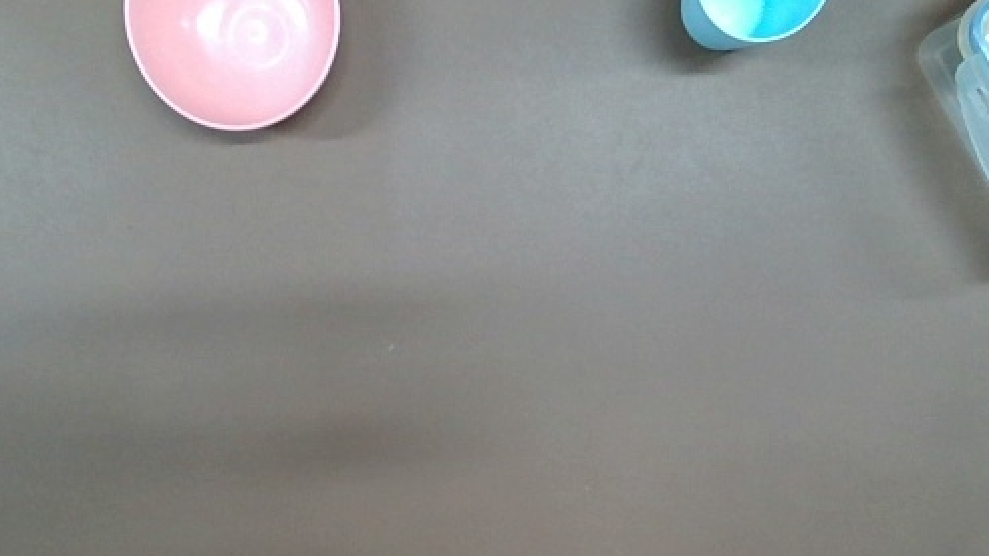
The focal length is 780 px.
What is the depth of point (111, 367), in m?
0.58
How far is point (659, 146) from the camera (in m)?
0.53
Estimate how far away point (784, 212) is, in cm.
53.3
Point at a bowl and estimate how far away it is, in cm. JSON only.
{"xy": [234, 13], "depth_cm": 51.2}
